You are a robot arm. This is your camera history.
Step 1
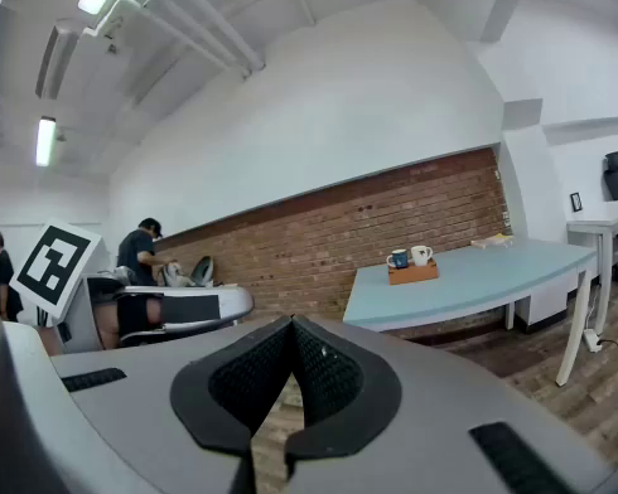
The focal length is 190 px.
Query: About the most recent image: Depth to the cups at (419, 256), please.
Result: 0.87 m
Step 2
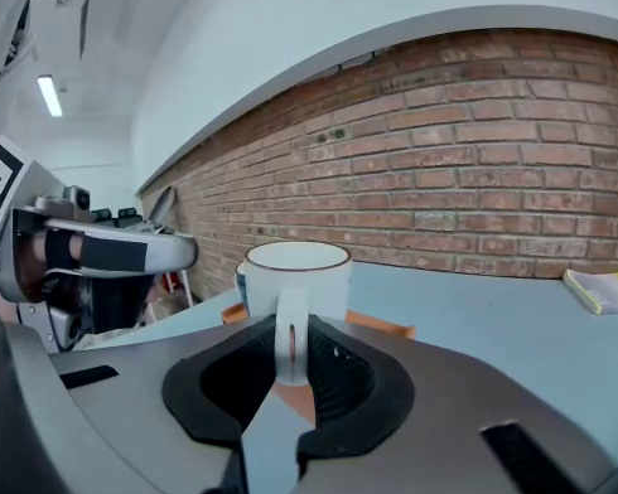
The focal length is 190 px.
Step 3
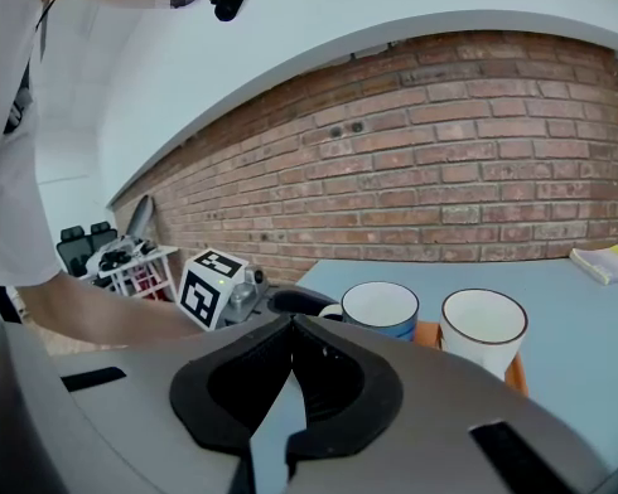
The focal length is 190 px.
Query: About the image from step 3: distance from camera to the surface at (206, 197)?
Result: 0.94 m
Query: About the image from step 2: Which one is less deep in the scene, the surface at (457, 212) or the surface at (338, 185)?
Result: the surface at (457, 212)
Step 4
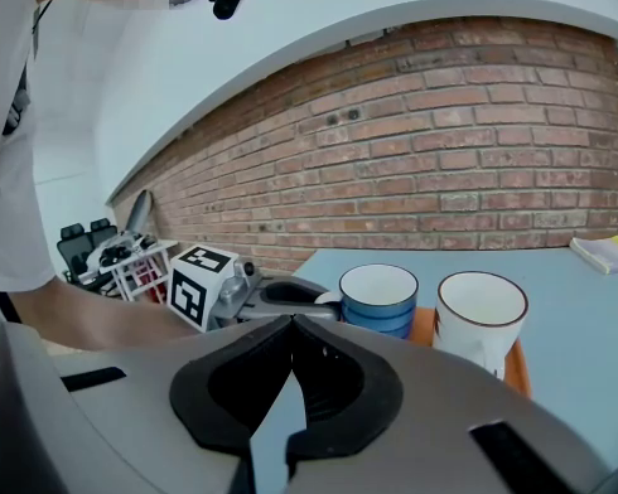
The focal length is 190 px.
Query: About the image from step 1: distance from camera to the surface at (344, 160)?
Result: 1.25 m
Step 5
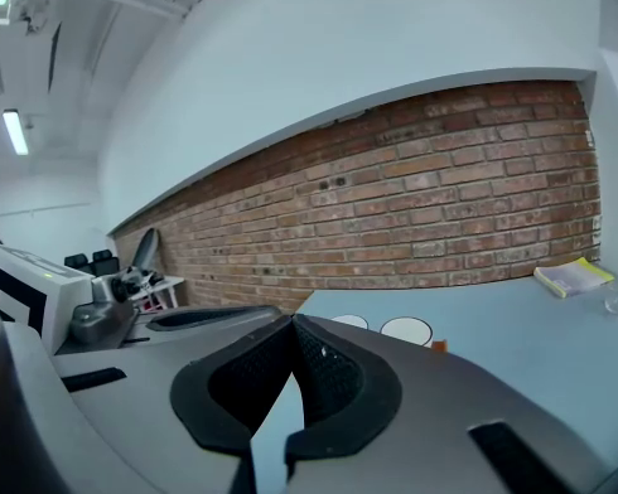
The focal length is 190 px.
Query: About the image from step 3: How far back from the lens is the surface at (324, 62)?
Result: 0.42 m
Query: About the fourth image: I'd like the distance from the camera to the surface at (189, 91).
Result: 0.56 m
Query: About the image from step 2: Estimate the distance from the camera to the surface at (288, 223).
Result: 0.79 m
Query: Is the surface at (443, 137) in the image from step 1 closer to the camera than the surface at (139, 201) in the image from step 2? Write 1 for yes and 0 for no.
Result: 1
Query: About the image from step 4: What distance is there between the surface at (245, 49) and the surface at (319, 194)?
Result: 0.56 m
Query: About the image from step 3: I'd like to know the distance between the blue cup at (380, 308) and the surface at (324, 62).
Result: 0.66 m
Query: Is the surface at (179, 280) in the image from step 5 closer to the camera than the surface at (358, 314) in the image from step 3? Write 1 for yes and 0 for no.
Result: 0
